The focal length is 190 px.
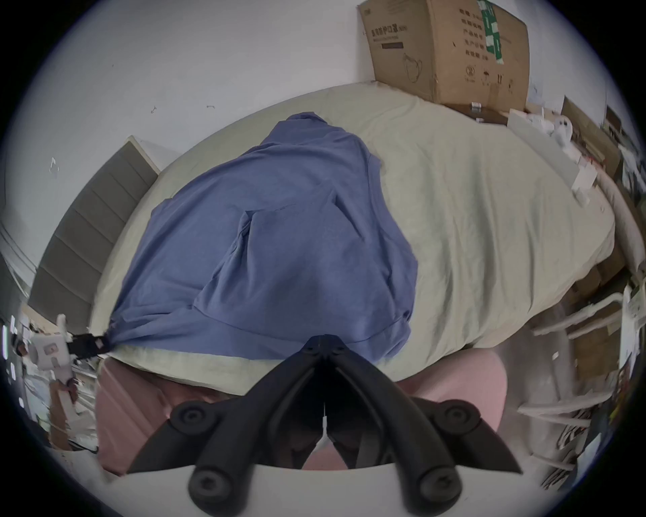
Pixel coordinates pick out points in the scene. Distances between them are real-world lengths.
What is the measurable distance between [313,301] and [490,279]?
18.8 cm

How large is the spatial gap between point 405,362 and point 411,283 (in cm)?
7.4

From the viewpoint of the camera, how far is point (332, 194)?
0.794 feet

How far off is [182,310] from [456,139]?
567 millimetres

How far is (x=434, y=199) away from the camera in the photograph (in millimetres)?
216

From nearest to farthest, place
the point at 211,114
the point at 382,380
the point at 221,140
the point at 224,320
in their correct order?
the point at 382,380 → the point at 224,320 → the point at 221,140 → the point at 211,114

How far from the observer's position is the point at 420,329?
0.153m

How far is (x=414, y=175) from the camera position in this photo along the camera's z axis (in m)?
0.248

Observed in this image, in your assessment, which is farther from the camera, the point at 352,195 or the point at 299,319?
the point at 352,195

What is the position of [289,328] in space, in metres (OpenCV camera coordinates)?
(-0.032, 0.067, 0.176)

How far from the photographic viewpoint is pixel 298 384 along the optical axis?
0.065 m

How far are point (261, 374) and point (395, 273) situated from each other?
0.166 meters

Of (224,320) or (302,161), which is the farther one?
(302,161)

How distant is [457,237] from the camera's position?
0.597 feet

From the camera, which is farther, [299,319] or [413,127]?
[413,127]

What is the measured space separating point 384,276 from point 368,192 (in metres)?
0.123

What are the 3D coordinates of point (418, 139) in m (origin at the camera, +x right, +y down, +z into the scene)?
(0.187, -0.233, 0.296)

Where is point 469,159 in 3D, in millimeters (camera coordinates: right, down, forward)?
(257, -175, 241)

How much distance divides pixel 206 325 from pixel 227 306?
1.57 inches

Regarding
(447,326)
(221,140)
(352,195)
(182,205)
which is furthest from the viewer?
(221,140)

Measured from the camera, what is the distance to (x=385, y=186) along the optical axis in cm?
24.9

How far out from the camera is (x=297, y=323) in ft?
0.577

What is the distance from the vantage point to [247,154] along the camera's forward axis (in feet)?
1.210
